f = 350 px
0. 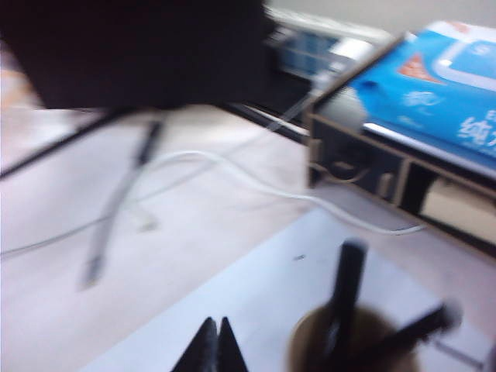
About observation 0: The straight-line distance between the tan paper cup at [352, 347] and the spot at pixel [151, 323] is 186mm.
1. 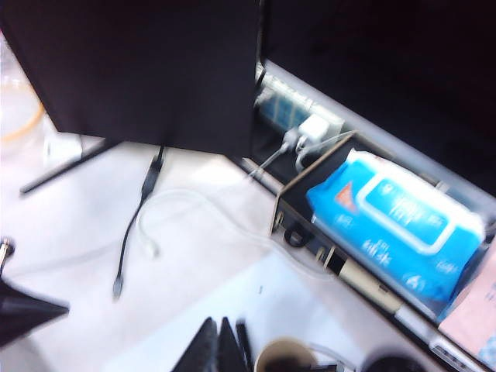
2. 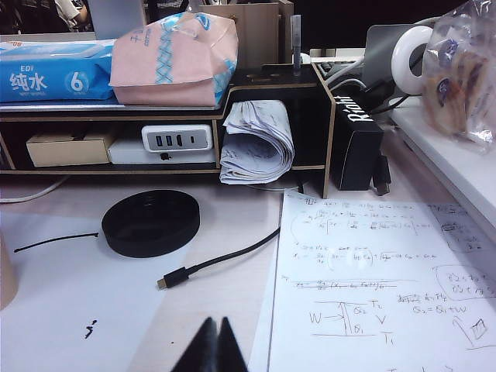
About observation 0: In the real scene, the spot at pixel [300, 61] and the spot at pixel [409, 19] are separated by 185mm, point to point.
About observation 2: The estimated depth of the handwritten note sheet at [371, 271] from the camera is 317mm.
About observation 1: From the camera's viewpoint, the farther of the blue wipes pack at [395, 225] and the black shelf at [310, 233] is the black shelf.
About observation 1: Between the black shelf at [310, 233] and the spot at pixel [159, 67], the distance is 326mm.
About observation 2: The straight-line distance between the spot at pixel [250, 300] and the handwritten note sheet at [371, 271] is 113mm.
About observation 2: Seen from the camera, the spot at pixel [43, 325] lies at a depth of 278mm.
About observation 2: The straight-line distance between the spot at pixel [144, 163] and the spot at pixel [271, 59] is 272mm.
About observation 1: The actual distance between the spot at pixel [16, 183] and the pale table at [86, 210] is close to 148mm.
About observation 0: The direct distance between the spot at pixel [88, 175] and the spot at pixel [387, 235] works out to 396mm.
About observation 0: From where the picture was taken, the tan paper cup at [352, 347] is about 237mm away.
